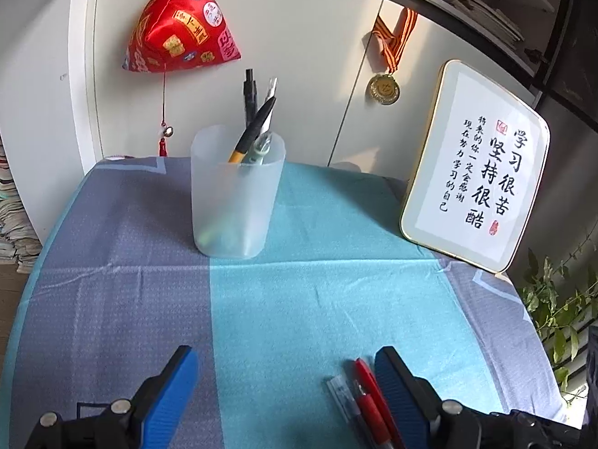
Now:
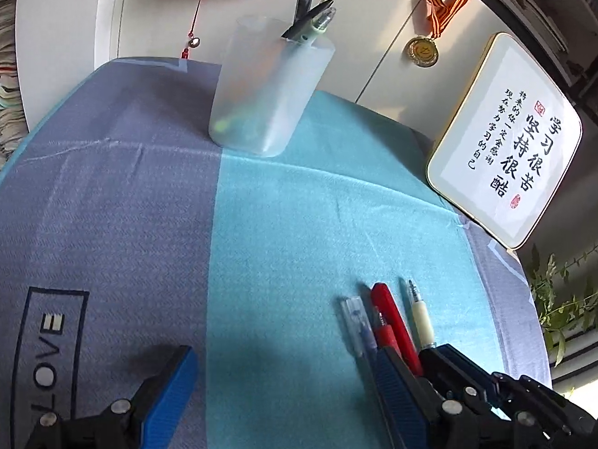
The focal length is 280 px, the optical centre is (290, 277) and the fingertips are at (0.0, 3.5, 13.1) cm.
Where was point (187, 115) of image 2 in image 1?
[173, 226]
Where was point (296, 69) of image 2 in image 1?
[256, 182]
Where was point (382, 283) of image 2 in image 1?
[360, 359]
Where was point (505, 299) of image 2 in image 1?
[495, 327]
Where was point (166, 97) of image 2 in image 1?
[152, 208]
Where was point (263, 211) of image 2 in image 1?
[253, 315]
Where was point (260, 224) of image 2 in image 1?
[251, 327]
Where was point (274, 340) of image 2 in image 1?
[275, 422]
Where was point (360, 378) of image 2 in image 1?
[349, 439]
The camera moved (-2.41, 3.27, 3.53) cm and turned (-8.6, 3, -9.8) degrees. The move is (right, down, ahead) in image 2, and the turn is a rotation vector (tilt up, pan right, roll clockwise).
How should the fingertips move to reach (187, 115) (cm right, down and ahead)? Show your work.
In image 1: (173, 226)
Lens distortion: too large to triangulate
Depth by eye ≈ 19.3 cm
Right of the camera ≈ -8.6 cm
Down from the camera ≈ -13.4 cm
From the fingertips = (right, down, depth) - fingertips = (-8.6, -13.4, 19.3) - (0.0, 3.5, 13.1) = (-8.6, -16.9, 6.2) cm
Between the fingers? no
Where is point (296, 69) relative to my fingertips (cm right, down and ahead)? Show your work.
In image 1: (256, 182)
Lens distortion: too large to triangulate
Depth by eye ≈ 13.7 cm
Right of the camera ≈ 0.4 cm
Down from the camera ≈ -12.7 cm
From the fingertips = (right, down, depth) - fingertips = (0.4, -12.7, 13.7) - (0.0, 3.5, 13.1) = (0.4, -16.2, 0.6) cm
Between the fingers? no
